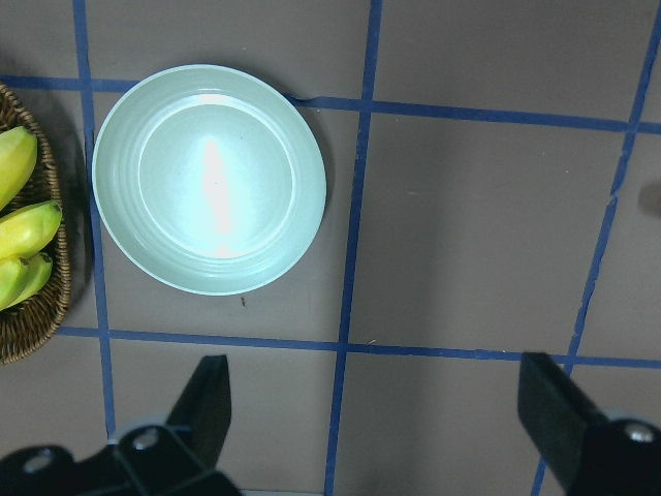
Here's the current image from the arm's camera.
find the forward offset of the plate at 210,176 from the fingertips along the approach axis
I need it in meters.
0.28m
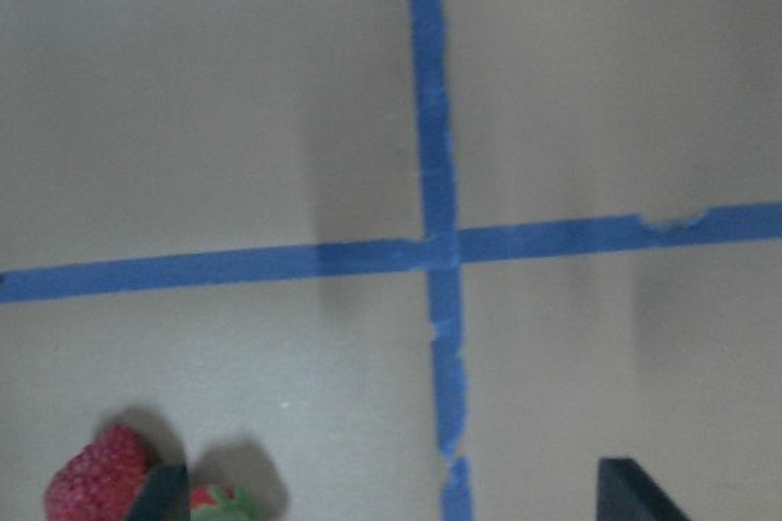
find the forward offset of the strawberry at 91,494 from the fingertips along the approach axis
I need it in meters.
0.03m
